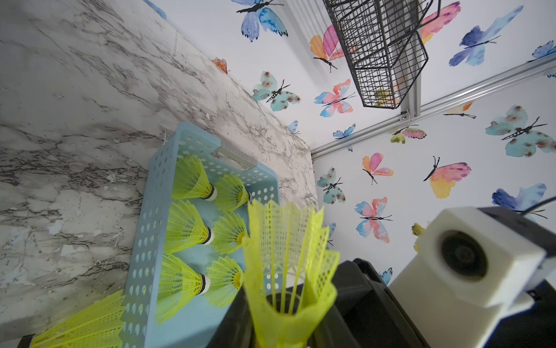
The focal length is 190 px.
(1) What's the camera's distance to point column 488, row 182? Use a full sentence.
Solution: Looking through the camera, point column 488, row 182 is about 22 in away.
(2) Is the storage box at column 141, row 229 in excess of 20 in from the lens? Yes or no?
Solution: no
(3) Need the farther of point column 67, row 121 and point column 414, row 89 from the camera. Use a full sentence.
Solution: Of point column 67, row 121 and point column 414, row 89, the more distant from the viewpoint is point column 414, row 89.
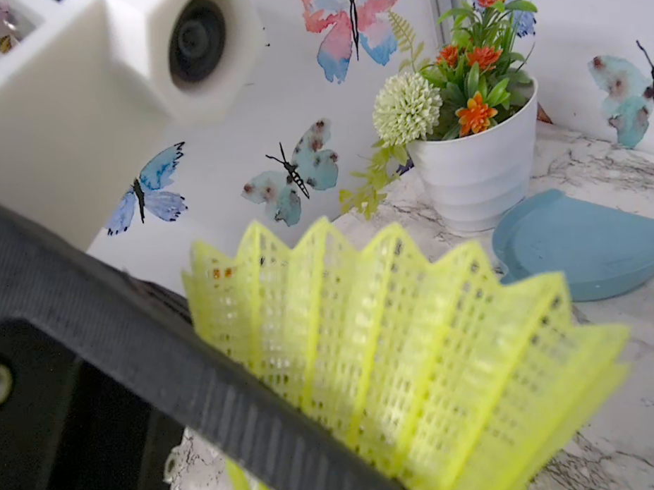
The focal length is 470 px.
(4) What's the camera's distance to point column 587, row 44? Use a full sentence.
Solution: Looking through the camera, point column 587, row 44 is about 21 in away.
(5) Is point column 327, row 1 in excess of 10 in from the lens? Yes or no?
Solution: yes
(6) Need the farther of point column 470, row 120 and point column 140, row 163 from the camera. Use a full sentence.
Solution: Of point column 470, row 120 and point column 140, row 163, the more distant from the viewpoint is point column 470, row 120.
